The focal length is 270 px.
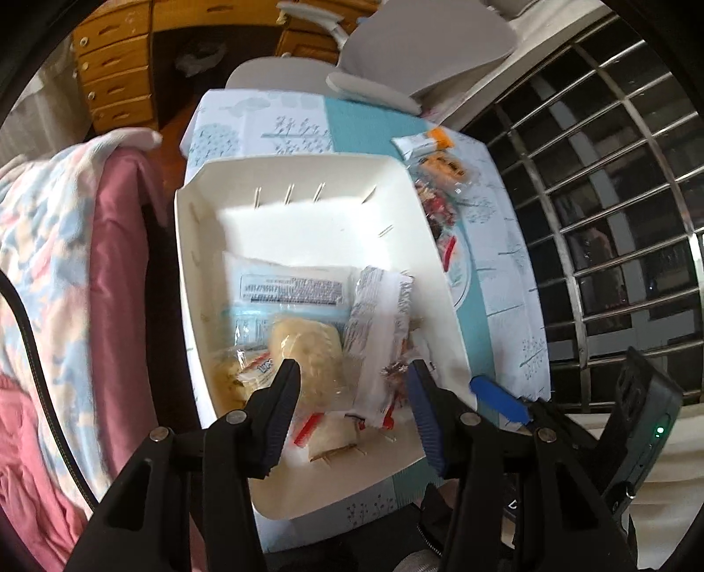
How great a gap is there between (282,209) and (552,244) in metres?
0.675

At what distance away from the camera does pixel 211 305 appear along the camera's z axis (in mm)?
254

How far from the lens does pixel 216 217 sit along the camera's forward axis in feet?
0.901

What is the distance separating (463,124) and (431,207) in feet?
1.636

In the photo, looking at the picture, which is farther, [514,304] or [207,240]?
[514,304]

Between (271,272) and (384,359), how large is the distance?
13.9cm

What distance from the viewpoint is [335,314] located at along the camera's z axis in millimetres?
277

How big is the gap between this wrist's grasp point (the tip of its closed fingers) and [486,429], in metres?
0.075

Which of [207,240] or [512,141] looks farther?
[512,141]

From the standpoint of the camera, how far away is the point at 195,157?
278 millimetres

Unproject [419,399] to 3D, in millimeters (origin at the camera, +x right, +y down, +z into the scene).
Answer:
(27, 38, 97)

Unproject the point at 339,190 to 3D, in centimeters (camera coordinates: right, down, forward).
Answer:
(-1.3, -13.8, 32.5)

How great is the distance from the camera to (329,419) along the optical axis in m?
0.264

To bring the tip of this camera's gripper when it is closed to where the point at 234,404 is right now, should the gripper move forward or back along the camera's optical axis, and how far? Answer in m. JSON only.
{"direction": "forward", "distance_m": 0.078}

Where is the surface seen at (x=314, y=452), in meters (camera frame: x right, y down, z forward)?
(-0.038, 0.166, 0.258)

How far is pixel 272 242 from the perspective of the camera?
299 millimetres

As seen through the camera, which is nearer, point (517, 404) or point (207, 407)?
point (517, 404)

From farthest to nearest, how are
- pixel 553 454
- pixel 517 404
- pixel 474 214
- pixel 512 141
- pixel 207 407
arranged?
pixel 512 141
pixel 474 214
pixel 207 407
pixel 517 404
pixel 553 454

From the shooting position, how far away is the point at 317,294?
0.276 meters

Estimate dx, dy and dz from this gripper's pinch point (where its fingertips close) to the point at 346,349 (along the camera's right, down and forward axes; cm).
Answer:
(-0.3, 1.2, 11.7)

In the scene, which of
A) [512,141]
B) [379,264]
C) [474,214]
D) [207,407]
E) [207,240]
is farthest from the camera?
[512,141]

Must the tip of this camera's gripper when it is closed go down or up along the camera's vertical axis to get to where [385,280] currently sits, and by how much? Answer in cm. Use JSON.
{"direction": "up", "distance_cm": 5.5}

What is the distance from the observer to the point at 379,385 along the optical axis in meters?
0.230

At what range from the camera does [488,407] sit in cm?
38.6

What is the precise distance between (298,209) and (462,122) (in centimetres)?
63.7

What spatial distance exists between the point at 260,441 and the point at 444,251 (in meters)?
0.396

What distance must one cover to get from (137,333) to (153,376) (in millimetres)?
353
